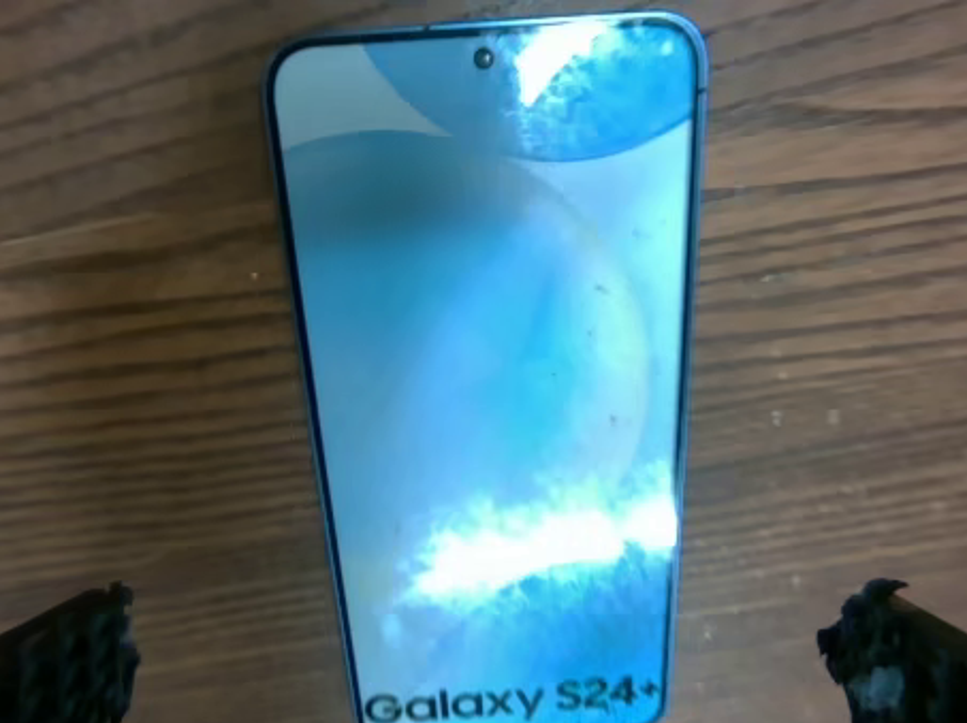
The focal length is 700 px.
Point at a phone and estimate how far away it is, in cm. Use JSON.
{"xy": [487, 141], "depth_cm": 11.9}
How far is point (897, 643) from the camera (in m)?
0.09
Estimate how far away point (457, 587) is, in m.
0.15
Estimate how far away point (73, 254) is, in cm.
13.1
